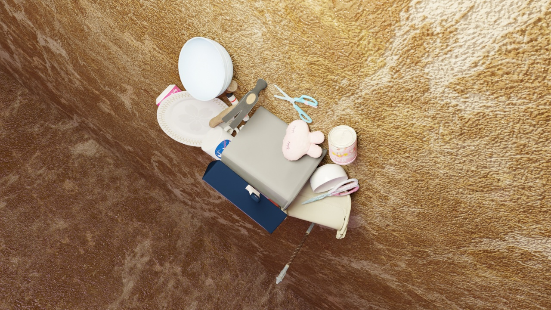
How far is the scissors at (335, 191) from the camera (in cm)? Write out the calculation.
Edge pixels: (301, 204), (357, 179)
Real size across the view ≈ 17.4 cm
Size in pixels = √((357 - 301)² + (204 - 179)²) = 61 px
Focal length ≈ 390 px
Depth = focal length × real size / size in pixels = 390 × 17.4 / 61 = 111.2 cm
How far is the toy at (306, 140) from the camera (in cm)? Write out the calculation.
Edge pixels: (282, 139), (324, 139)
Real size across the view ≈ 10.7 cm
Size in pixels = 324 - 282 = 42 px
Depth = focal length × real size / size in pixels = 390 × 10.7 / 42 = 99.4 cm
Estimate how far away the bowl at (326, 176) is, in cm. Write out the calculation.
Edge pixels: (310, 186), (343, 169)
Real size across the view ≈ 10.3 cm
Size in pixels = √((343 - 310)² + (186 - 169)²) = 37 px
Depth = focal length × real size / size in pixels = 390 × 10.3 / 37 = 108.6 cm
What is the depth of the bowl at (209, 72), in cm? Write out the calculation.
Edge pixels: (204, 37), (204, 101)
Real size across the view ≈ 15.6 cm
Size in pixels = 101 - 37 = 64 px
Depth = focal length × real size / size in pixels = 390 × 15.6 / 64 = 95.1 cm
